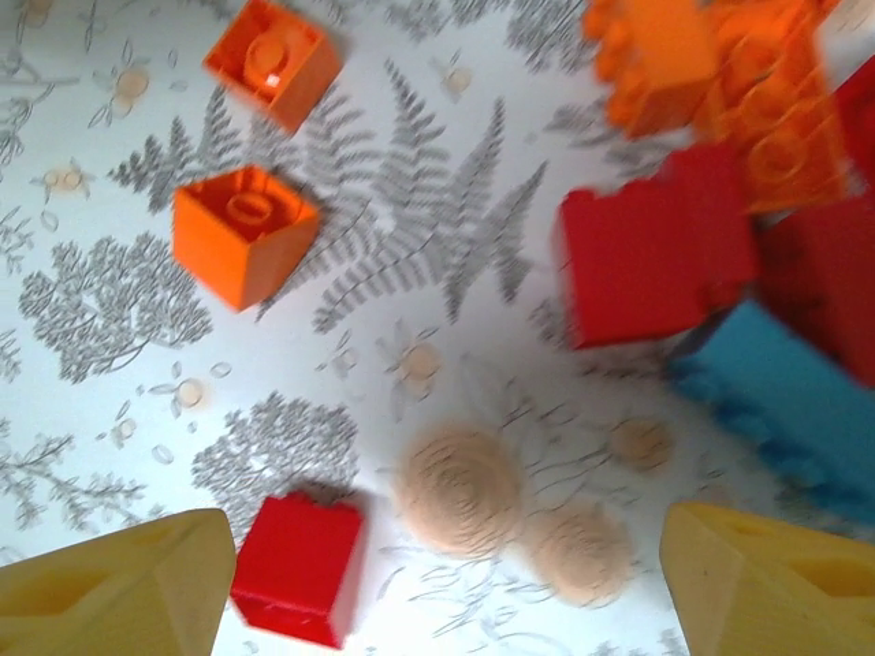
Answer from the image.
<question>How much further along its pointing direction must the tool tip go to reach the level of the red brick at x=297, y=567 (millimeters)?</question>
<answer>Looks like 36 mm.</answer>
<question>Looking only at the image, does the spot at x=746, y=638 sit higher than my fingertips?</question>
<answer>No.</answer>
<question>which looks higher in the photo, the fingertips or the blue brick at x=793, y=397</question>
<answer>In the photo, the blue brick at x=793, y=397 appears higher than the fingertips.</answer>
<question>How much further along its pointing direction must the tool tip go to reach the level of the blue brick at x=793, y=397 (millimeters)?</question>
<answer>Looks like 41 mm.</answer>
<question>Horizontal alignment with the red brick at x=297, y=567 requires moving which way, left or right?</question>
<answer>Left, no doubt.</answer>
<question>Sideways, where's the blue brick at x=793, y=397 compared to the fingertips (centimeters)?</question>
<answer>That's 8.6 cm to the right.</answer>
